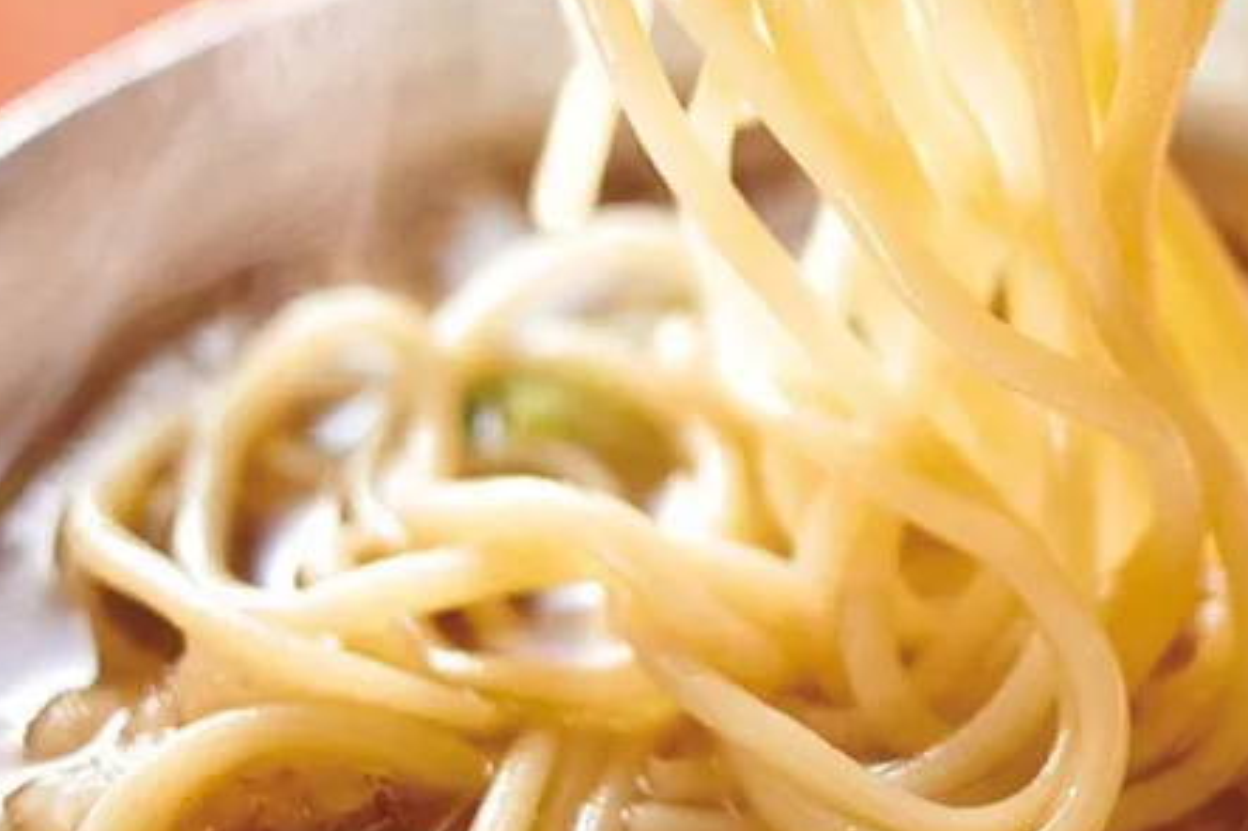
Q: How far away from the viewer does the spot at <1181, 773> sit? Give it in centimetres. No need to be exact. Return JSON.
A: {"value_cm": 25}
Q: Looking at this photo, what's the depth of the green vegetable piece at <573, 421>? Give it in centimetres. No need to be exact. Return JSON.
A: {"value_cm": 27}
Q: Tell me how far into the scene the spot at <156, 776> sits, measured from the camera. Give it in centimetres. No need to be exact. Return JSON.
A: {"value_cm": 24}
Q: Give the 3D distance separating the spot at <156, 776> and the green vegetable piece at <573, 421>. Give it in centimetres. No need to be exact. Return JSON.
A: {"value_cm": 4}
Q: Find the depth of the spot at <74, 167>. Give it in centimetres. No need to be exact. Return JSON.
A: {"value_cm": 27}
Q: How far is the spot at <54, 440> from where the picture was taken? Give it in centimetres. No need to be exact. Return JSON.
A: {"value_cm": 27}
